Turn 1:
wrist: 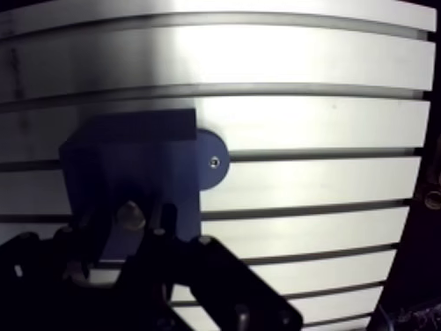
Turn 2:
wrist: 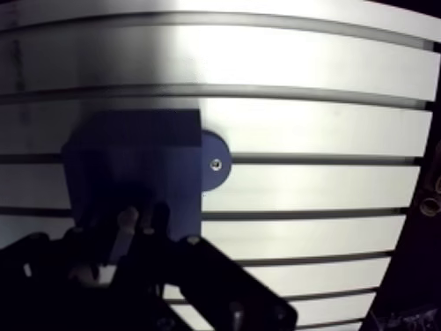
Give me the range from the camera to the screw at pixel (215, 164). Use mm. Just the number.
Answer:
232
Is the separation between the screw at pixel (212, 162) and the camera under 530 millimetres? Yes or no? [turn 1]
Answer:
Yes
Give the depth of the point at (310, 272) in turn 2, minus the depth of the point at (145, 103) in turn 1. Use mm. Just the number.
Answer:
73
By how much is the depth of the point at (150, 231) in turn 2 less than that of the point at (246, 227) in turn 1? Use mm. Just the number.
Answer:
145
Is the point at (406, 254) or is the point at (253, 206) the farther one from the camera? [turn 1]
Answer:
point at (406, 254)
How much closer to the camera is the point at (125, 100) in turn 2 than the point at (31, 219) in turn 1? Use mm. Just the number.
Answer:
38
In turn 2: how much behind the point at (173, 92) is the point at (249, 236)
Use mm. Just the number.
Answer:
47
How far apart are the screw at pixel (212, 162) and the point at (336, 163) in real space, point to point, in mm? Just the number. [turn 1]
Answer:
101
